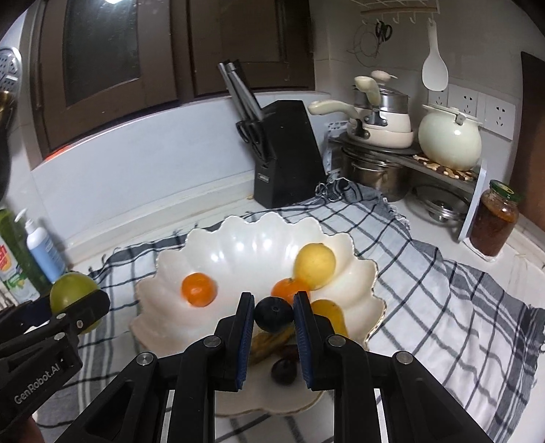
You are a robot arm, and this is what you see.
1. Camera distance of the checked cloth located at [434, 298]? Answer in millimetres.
259mm
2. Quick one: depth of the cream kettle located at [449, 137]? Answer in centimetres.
32.7cm
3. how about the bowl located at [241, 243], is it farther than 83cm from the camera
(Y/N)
N
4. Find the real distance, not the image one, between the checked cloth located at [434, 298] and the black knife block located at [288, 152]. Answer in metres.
0.375m
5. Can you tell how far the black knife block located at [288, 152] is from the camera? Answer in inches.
17.4in
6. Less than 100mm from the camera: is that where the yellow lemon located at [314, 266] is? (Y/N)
N
